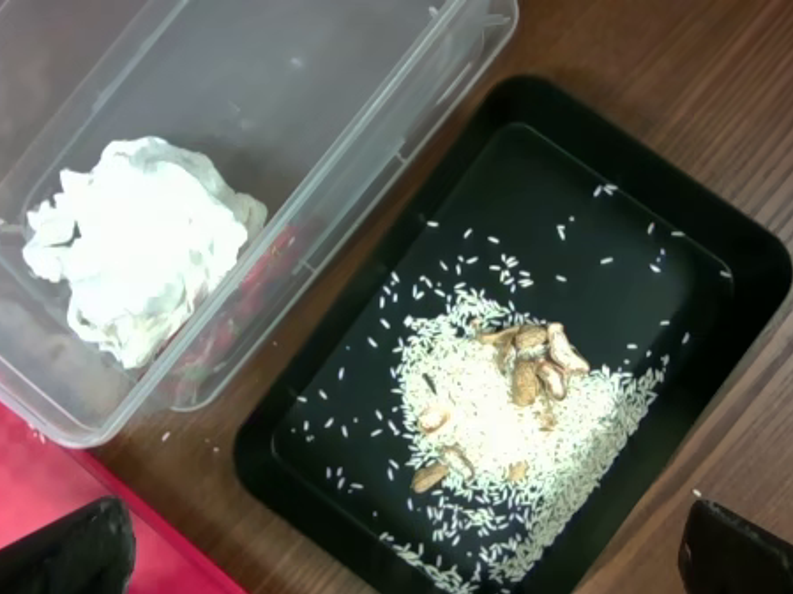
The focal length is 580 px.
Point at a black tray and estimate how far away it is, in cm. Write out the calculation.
Position in the image: (539, 151)
Edge pixels: (358, 573), (666, 162)
Apparent size = sqrt((666 - 358)**2 + (573 - 162)**2) = 514 px
Real size ~ 27.2 cm
Distance = focal length * real size / apparent size = 580 * 27.2 / 514 = 30.7 cm
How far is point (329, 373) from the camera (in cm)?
33.7
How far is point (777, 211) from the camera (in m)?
0.33
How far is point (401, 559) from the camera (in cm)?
32.8
